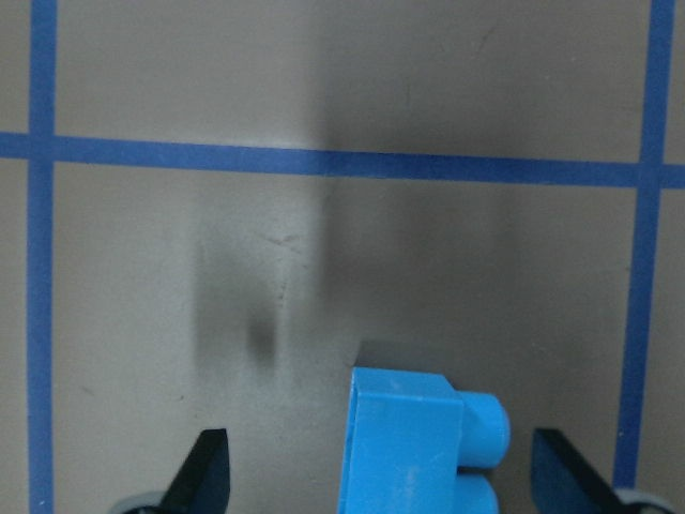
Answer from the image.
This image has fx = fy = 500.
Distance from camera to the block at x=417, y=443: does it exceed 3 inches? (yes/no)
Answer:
Yes.
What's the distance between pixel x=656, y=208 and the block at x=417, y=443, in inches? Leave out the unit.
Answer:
5.3
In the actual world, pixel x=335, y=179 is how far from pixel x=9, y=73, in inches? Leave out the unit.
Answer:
5.1
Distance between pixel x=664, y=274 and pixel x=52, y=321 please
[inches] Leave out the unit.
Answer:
9.7
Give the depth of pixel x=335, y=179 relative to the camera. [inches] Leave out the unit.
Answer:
7.7
